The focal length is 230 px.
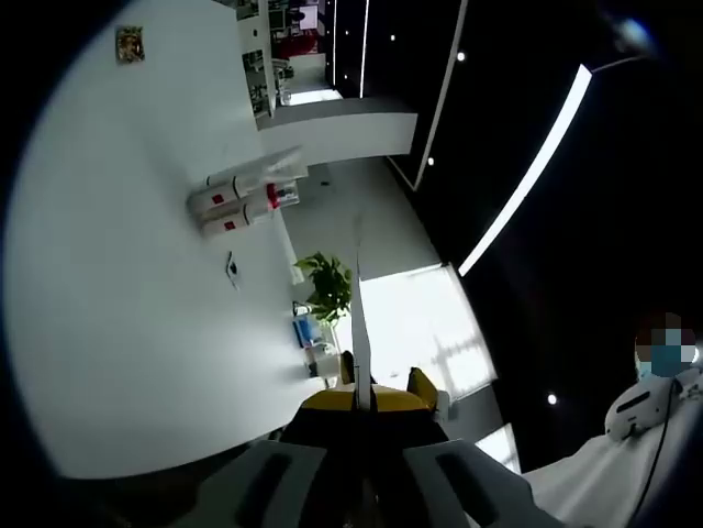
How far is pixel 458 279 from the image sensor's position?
297.5 cm

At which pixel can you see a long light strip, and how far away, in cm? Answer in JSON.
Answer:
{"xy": [532, 173], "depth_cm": 128.9}

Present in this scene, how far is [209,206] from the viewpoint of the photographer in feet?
0.862

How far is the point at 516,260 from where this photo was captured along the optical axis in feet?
7.144

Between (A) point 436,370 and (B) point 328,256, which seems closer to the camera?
(A) point 436,370

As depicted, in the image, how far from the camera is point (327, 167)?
3.506 meters

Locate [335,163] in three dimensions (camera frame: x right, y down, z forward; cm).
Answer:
(-45.6, -195.7, 357.2)

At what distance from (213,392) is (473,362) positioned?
3015 millimetres

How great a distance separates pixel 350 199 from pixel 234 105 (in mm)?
2898

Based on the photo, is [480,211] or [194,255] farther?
[480,211]

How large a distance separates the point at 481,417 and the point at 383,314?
191.4 cm

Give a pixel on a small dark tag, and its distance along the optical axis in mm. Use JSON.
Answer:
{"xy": [232, 268], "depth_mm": 399}

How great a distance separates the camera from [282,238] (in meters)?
1.301

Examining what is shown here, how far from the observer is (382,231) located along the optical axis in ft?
10.371

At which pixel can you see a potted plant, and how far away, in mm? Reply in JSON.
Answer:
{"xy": [327, 286], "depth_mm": 1208}

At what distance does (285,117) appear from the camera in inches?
85.97

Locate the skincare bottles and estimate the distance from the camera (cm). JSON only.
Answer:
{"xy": [236, 205], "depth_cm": 29.1}

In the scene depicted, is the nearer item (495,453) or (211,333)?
(211,333)

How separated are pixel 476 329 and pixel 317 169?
338.9 centimetres

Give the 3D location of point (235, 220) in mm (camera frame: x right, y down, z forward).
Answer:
(-187, -86, 298)

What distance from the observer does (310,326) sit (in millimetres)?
1006

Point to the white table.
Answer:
(122, 297)
